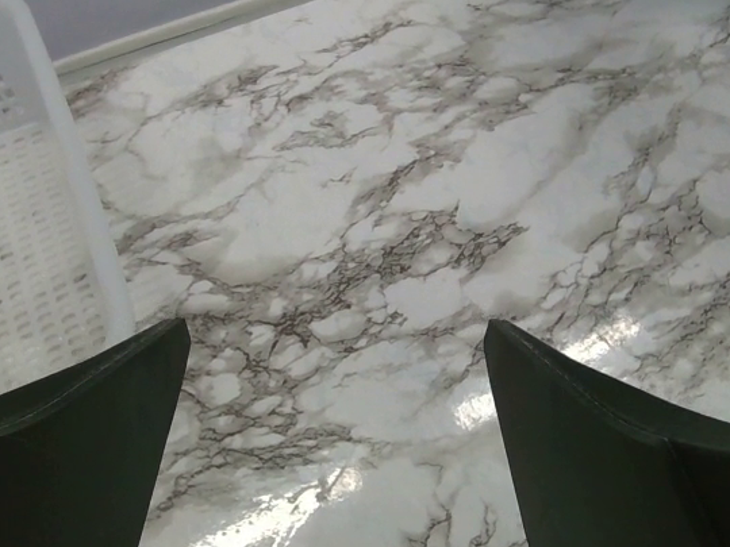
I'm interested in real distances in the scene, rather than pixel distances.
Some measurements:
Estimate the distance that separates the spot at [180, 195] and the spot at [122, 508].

36.2 centimeters

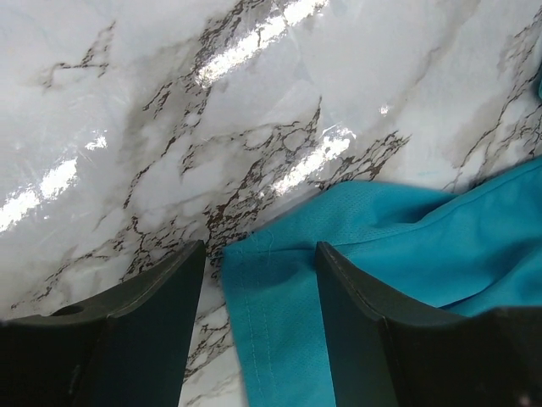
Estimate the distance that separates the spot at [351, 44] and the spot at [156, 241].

12.7 centimeters

